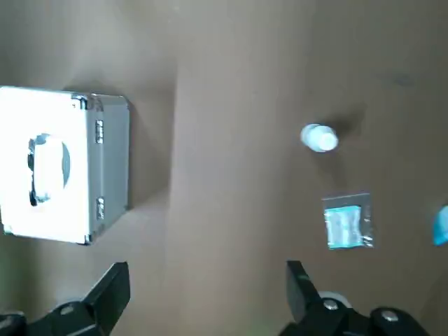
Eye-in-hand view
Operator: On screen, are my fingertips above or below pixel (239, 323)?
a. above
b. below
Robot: a.
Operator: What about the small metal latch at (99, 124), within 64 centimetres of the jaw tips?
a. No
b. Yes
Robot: b.
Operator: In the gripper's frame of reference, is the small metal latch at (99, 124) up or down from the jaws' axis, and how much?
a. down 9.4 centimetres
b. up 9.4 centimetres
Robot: b.
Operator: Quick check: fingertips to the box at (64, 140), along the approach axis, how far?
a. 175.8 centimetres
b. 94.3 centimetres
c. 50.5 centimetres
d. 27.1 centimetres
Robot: d.
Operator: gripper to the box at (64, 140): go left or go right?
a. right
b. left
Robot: b.
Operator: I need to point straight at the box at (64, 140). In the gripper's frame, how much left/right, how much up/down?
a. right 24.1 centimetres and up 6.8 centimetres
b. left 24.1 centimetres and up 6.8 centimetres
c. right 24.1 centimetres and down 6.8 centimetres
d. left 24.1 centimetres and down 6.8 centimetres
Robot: b.
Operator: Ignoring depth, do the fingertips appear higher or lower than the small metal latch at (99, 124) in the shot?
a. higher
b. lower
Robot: b.
